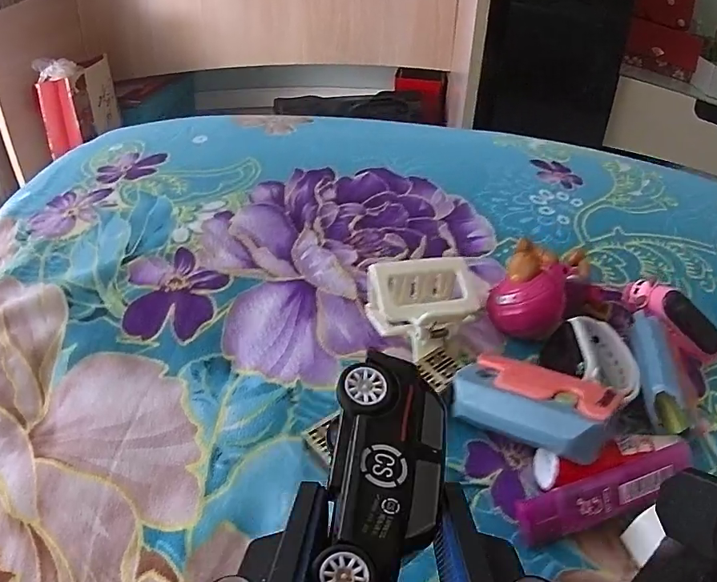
Query: How far is the black toy car seen at 378,507 from where the picture was taken?
Result: It's roughly 95 mm from the lens.
Query: Which sits in front relative to the camera, the spot at pixel 148,167 or the spot at pixel 200,503?
Result: The spot at pixel 200,503 is nearer the lens.
Query: How far is the floral blanket seen at 46,363 from me, looking through this camera?
Result: Depth: 227 mm.
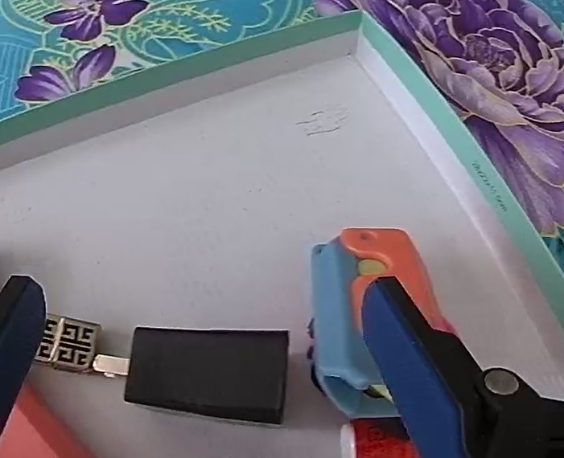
Query: How far is the white tray seen at 122,92 from where the picture was taken?
Result: It's roughly 218 mm from the lens.
Query: Which sits in front relative to the camera, the orange-and-blue toy seen at 42,457 or the spot at pixel 334,218?
Result: The orange-and-blue toy seen at 42,457 is nearer the lens.
Query: How far is the blue-and-orange toy seen at 342,317 from me, looking through this camera?
Result: Depth: 151 mm.
